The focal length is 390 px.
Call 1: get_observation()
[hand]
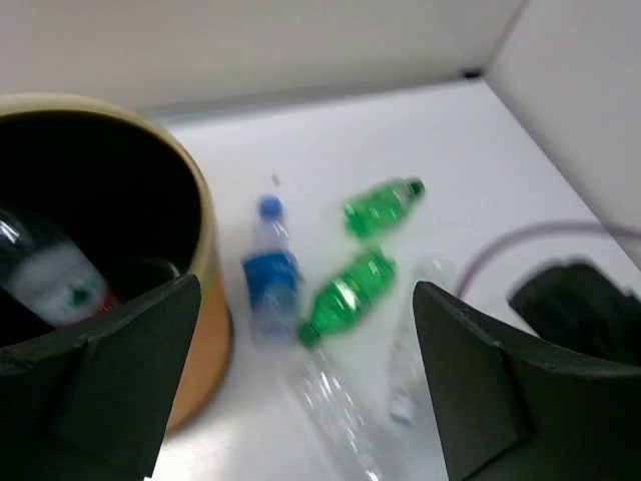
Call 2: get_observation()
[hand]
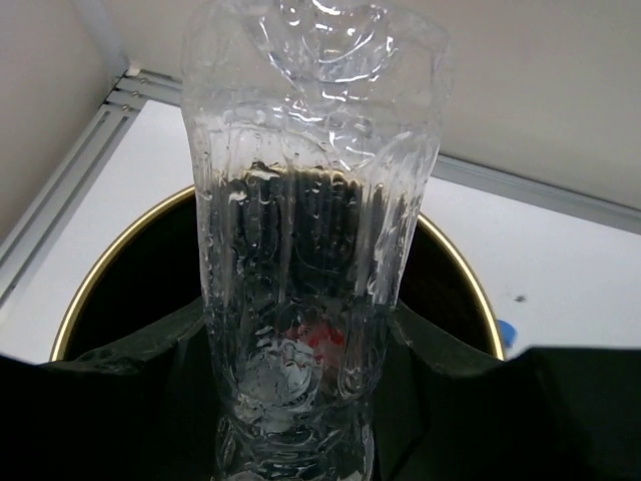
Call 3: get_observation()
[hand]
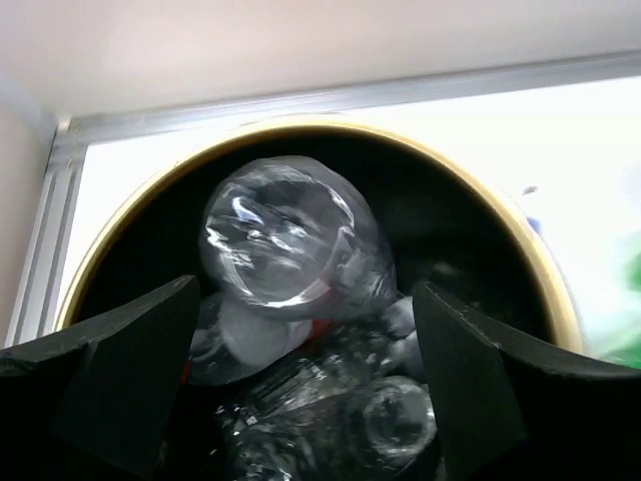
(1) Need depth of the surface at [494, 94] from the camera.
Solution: It's roughly 521 millimetres from the lens.
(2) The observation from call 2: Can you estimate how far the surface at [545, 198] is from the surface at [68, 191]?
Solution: They're about 660 millimetres apart.
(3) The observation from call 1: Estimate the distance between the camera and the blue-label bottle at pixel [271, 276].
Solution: I'd estimate 463 millimetres.
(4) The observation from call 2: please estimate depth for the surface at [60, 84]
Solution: Approximately 523 millimetres.
